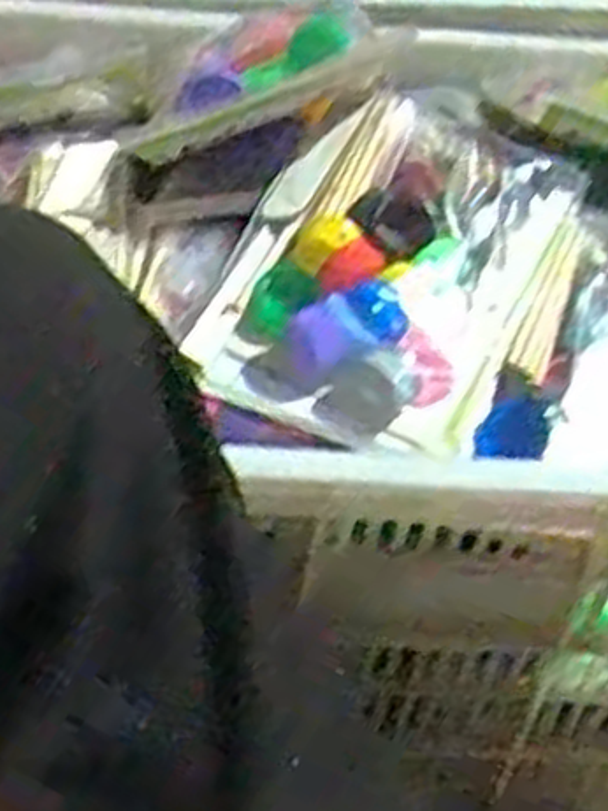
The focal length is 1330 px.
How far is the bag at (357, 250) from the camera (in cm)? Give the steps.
Edges: (454, 119), (305, 431)
Real size ≈ 16.8 cm
Apparent size = √((454 − 305)² + (431 − 119)²) = 346 px
Distance = focal length × real size ÷ apparent size = 1330 × 16.8 ÷ 346 = 64.6 cm
